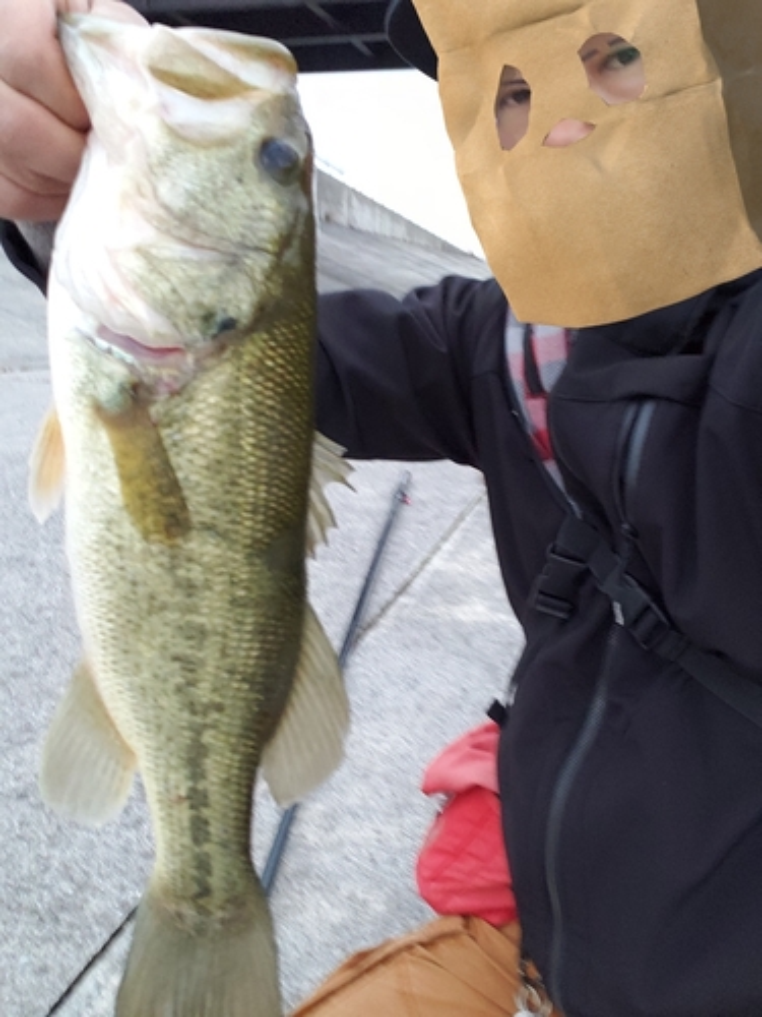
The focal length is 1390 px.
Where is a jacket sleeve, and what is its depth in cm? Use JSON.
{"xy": [399, 371], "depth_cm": 122.8}
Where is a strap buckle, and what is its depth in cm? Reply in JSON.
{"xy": [557, 584], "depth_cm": 111.5}
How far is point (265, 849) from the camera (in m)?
1.441
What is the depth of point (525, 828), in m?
1.113
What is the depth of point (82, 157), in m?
0.930
